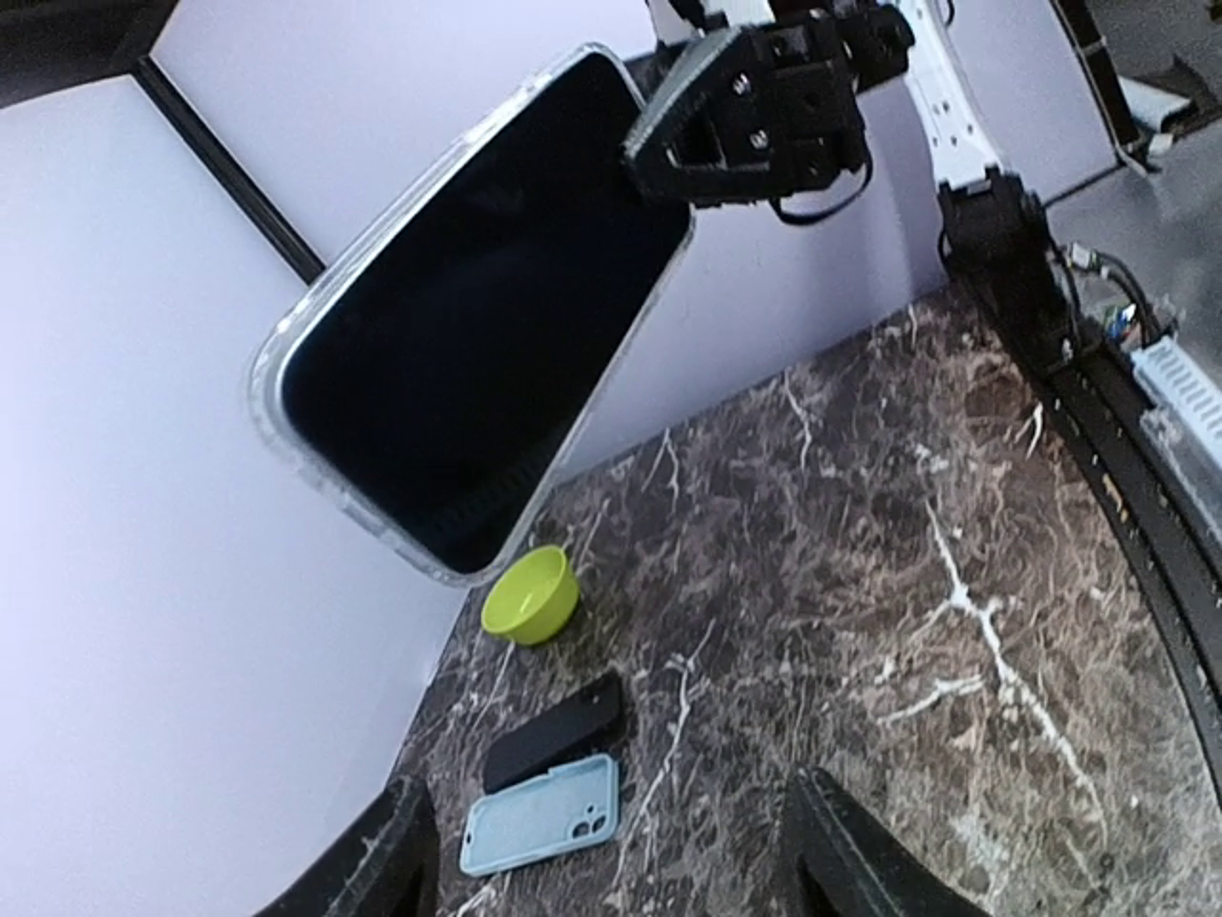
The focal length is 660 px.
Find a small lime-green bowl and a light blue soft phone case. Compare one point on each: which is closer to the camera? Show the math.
Small lime-green bowl: at (537, 606), depth ≈ 67.6 cm
Light blue soft phone case: at (558, 812), depth ≈ 45.3 cm
Depths: 45.3 < 67.6
Closer: light blue soft phone case
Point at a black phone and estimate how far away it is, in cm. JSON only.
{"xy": [440, 386], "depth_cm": 13.6}
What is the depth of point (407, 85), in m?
0.711
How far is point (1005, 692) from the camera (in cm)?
30.7
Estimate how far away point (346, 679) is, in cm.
69.5
